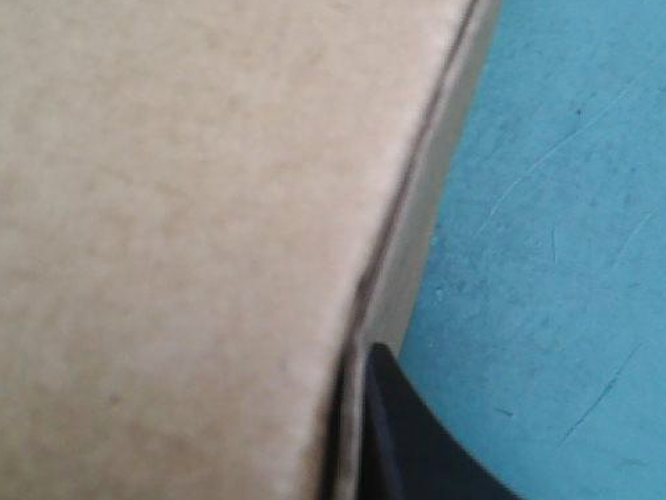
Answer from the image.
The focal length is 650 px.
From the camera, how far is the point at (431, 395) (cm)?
24.8 centimetres.

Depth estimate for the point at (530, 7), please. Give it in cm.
27.8 centimetres.

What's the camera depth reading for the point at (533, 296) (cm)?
25.1 centimetres.

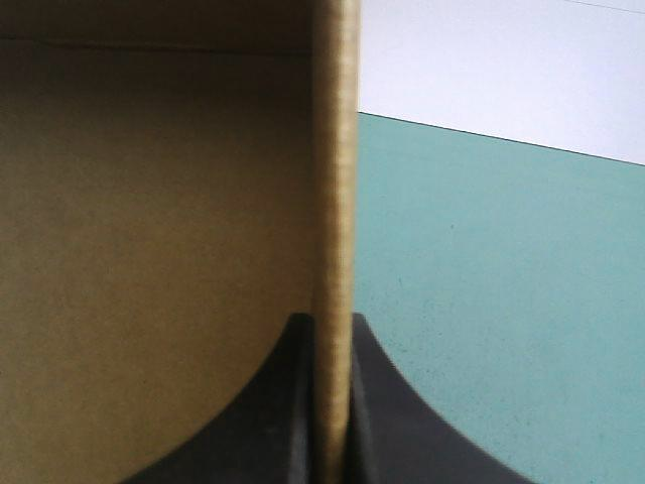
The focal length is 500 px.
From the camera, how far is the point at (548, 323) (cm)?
47.7 centimetres.

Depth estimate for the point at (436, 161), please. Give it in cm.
57.8 centimetres.

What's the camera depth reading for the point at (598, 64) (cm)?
59.0 centimetres.

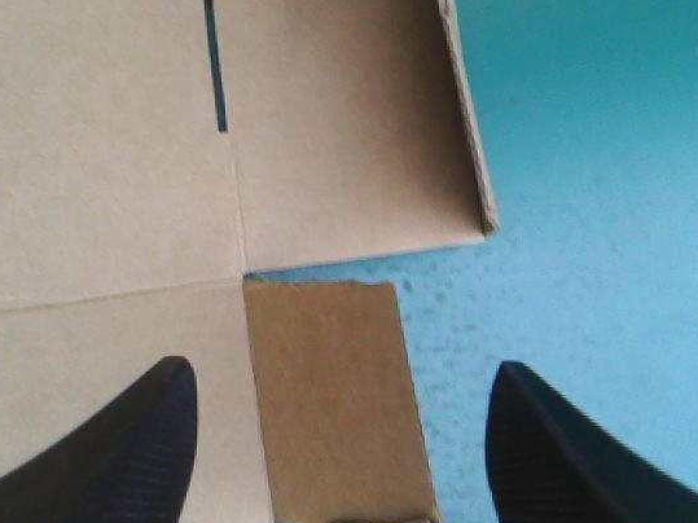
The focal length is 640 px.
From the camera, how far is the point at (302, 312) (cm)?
26.6 centimetres.

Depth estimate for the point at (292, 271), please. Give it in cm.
27.3 centimetres.

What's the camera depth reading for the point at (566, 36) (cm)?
30.8 centimetres.

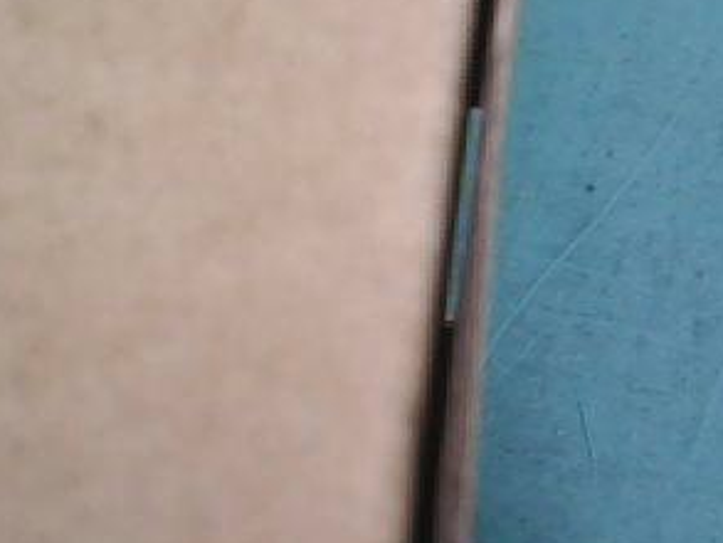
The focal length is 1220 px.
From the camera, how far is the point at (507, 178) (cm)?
28.0 centimetres.

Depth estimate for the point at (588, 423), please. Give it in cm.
25.8 centimetres.

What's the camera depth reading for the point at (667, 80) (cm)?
28.4 centimetres.

